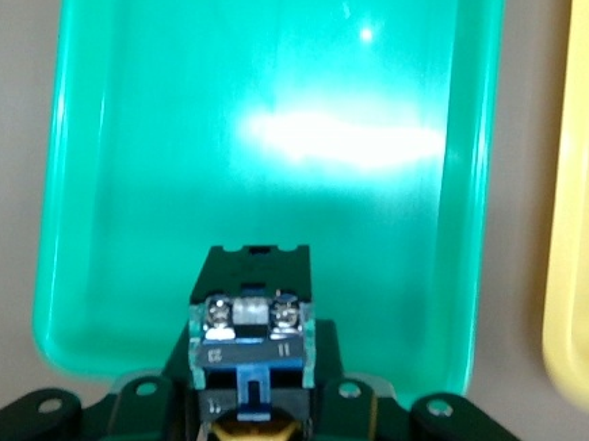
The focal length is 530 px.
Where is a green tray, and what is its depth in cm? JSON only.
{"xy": [282, 18], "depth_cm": 31.7}
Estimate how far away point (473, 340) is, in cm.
28.4
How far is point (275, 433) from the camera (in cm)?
12.1
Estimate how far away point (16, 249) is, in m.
0.33
